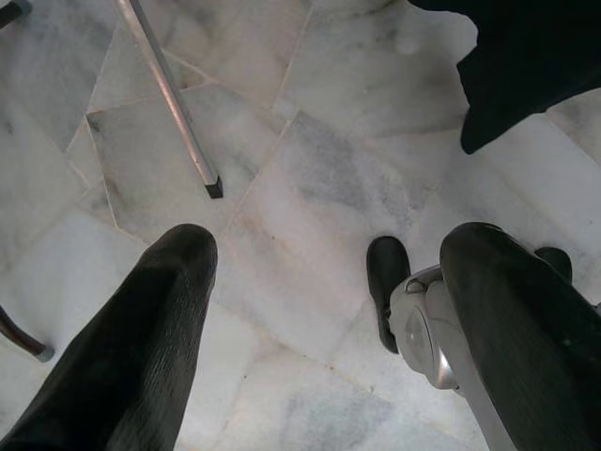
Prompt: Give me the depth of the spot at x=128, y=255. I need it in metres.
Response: 0.644m

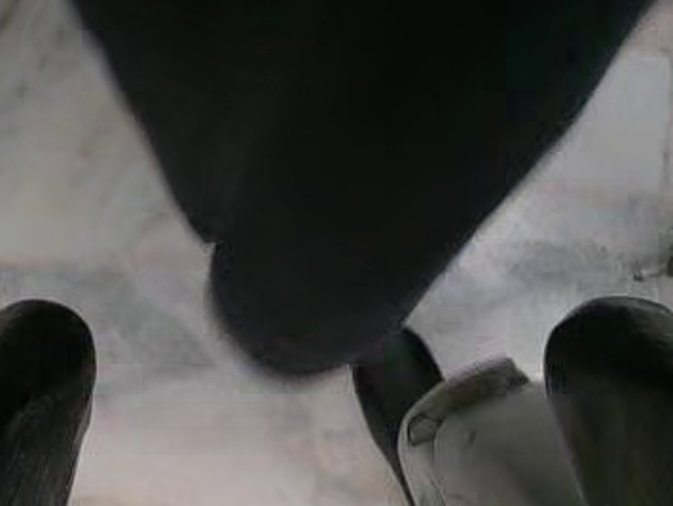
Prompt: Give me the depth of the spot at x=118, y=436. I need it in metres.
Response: 0.618m

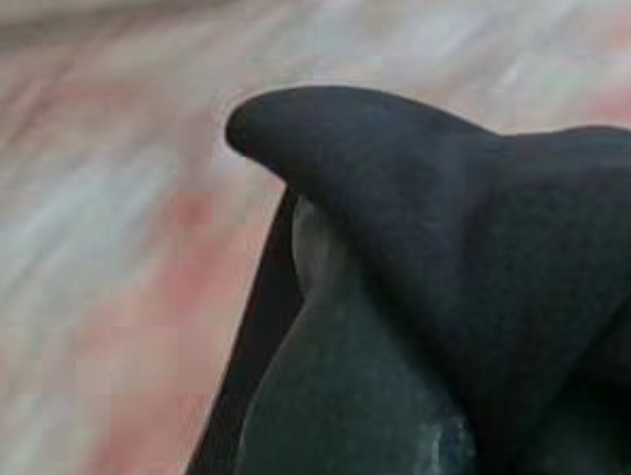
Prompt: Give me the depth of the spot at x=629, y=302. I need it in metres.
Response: 0.064m

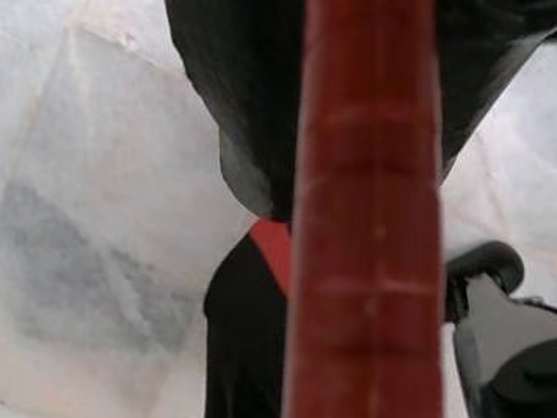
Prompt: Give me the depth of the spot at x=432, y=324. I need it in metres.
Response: 0.066m

